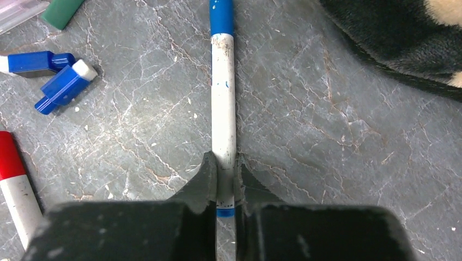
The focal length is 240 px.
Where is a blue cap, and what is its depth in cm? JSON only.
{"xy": [39, 63], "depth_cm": 14.2}
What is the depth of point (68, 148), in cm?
15.1
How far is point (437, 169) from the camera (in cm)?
16.1
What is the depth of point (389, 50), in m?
0.130
